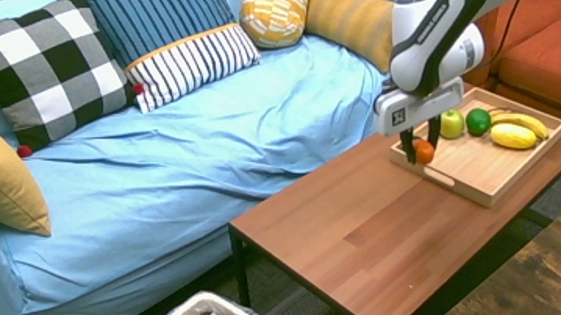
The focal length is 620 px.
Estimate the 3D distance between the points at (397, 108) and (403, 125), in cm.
4.2
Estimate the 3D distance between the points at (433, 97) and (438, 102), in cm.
1.6
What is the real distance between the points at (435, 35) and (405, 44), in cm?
6.7
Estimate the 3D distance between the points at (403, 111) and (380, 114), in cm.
5.0
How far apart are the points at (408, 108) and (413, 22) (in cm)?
17.8
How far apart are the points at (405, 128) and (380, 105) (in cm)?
7.9
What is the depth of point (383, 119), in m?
1.16
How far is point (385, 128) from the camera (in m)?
1.18
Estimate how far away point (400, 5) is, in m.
1.08
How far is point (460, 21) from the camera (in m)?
0.91
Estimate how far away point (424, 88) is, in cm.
100.9
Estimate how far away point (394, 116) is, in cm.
117.4
